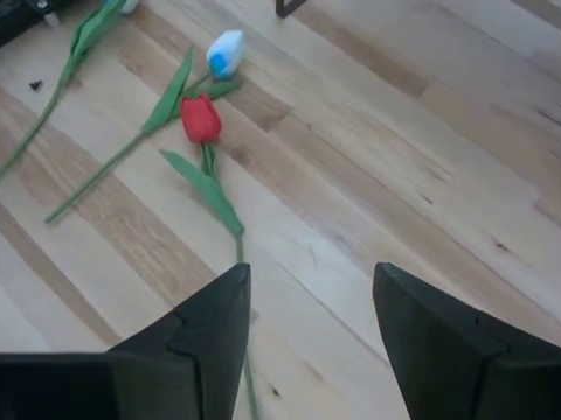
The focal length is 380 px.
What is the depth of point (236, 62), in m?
0.39
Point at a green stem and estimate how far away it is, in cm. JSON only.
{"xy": [20, 149], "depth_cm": 37.1}
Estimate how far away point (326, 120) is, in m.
0.39
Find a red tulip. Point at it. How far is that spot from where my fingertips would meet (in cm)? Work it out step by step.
Where the fingertips would meet: pixel (315, 276), depth: about 10.9 cm
Red tulip: pixel (201, 123), depth: about 34.8 cm
Ahead = object depth - fingertip depth = 34.8 - 10.9 = 23.9 cm
Right of the fingertips: about -8.1 cm
Down from the fingertips: about -10.0 cm
Distance = sqrt(ahead^2 + right^2 + down^2) = sqrt(23.9^2 + (-8.1)^2 + (-10.0)^2) = 27.1 cm
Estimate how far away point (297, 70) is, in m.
0.41
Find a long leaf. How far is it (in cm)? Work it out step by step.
Location: (203, 184)
Edge pixels: (175, 152), (243, 230)
Size in pixels = sqrt((243 - 175)^2 + (230 - 152)^2) = 103 px
Physical size: about 9.0 cm
Distance from the camera = focal length * physical size / size in pixels = 380 * 9.0 / 103 = 33.2 cm
